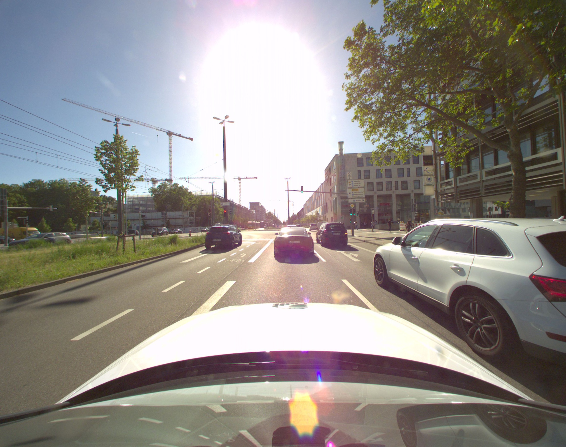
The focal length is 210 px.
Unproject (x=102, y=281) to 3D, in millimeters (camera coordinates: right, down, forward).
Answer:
(-5171, 1637, 5922)

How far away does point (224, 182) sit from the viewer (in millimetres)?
25729

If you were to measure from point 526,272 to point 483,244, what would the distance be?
63 centimetres

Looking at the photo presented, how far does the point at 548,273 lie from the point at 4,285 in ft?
32.1

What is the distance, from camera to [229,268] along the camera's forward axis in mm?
7633

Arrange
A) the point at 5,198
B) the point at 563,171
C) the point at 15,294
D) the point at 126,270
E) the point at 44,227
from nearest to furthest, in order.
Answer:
the point at 15,294 → the point at 126,270 → the point at 563,171 → the point at 5,198 → the point at 44,227

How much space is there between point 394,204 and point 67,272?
212ft

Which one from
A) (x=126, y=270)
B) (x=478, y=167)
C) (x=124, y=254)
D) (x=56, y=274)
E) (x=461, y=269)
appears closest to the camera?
(x=461, y=269)

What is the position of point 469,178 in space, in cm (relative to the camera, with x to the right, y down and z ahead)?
(1650, -388, 1913)

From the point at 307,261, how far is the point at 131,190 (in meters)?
9.34

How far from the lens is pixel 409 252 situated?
3986 millimetres

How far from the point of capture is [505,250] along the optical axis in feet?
7.73

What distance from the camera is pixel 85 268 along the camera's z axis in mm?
7034

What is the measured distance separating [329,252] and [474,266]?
358 inches

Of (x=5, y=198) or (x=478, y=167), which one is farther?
(x=5, y=198)

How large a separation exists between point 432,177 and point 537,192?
7392mm

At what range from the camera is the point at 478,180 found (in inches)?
677

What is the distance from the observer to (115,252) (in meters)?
10.0

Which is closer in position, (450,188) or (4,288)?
(4,288)

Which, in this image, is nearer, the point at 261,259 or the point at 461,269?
the point at 461,269

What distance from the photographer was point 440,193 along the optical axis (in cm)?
2131

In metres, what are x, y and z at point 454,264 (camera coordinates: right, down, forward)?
(2.27, 0.56, 2.87)

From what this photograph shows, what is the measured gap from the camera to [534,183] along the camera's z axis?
14256 millimetres
